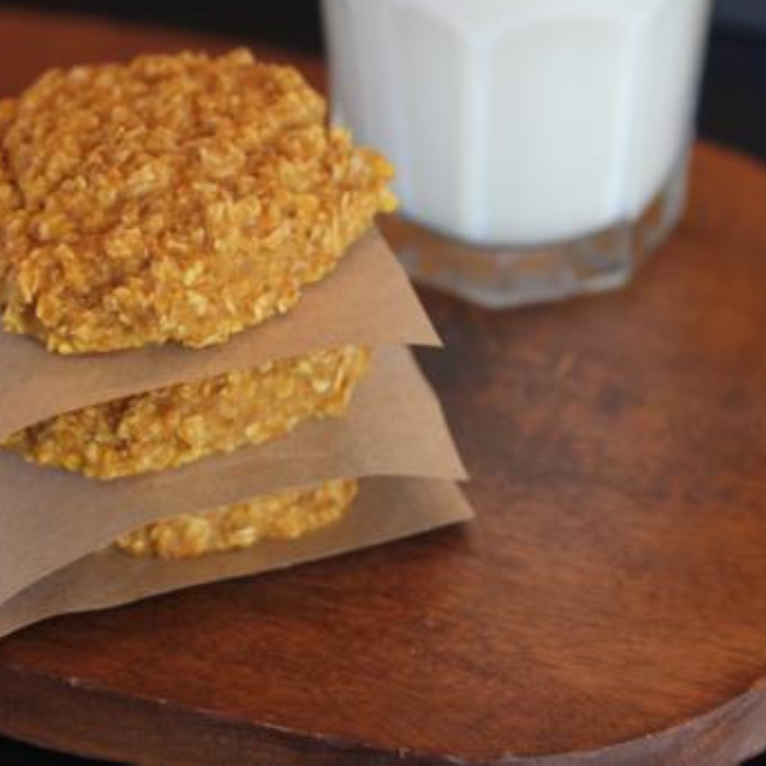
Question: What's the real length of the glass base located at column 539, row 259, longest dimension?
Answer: It's about 5.5 cm long.

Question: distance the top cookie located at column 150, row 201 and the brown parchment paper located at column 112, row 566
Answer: Approximately 6.6 cm.

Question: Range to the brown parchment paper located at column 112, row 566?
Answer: Estimated at 52.2 cm.

